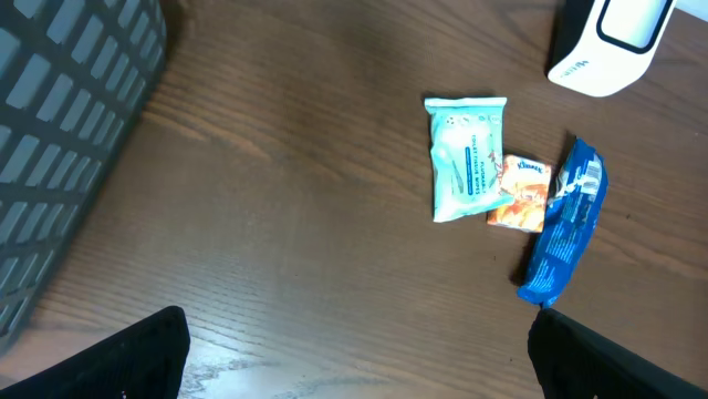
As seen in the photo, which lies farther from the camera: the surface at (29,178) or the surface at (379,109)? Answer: the surface at (379,109)
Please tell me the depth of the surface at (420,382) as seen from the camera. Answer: 36.5 cm
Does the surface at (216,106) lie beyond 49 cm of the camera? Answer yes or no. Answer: no
